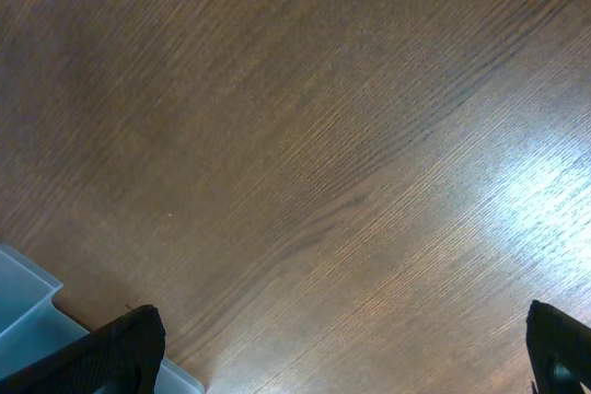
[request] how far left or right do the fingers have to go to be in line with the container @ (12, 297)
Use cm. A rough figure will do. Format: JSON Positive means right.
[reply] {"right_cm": -28}
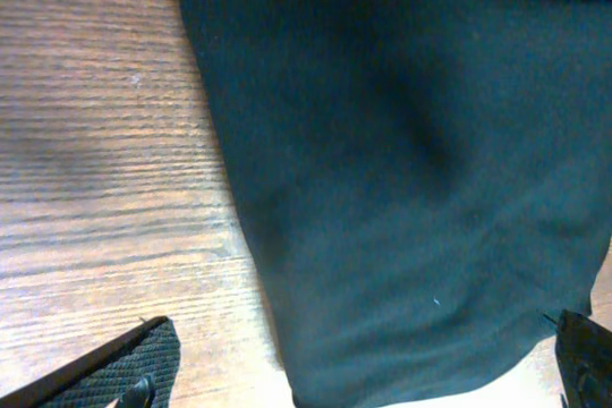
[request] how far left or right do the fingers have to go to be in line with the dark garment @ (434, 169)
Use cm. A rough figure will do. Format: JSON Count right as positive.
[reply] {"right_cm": 3}
